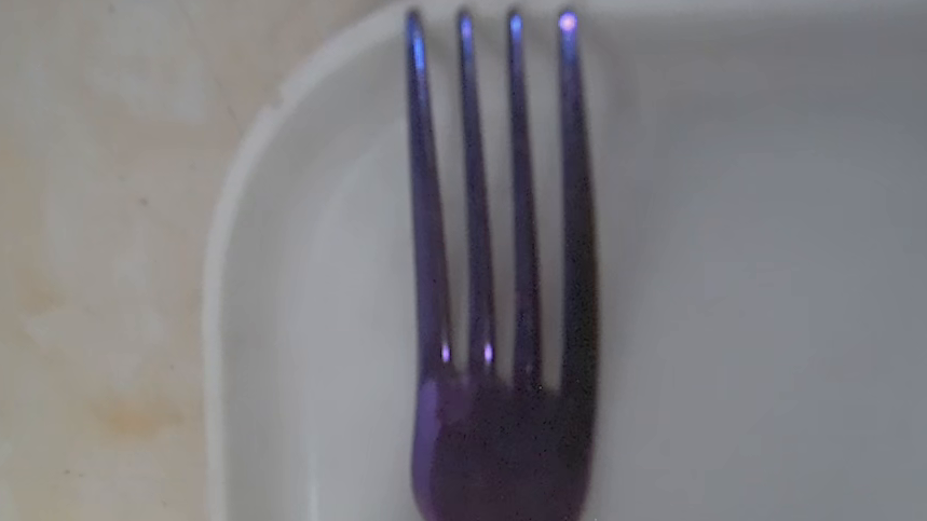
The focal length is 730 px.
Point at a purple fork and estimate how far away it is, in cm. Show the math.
Pixel: (502, 433)
Edge pixels: (414, 490), (586, 488)
Size in the image = √((586 - 414)² + (490 - 488)²) = 172 px
Physical size ≈ 2.2 cm
Distance from the camera = focal length · physical size / size in the image = 730 · 2.2 / 172 = 9.3 cm
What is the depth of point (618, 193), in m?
0.078
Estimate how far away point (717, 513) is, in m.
0.082
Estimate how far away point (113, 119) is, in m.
0.103
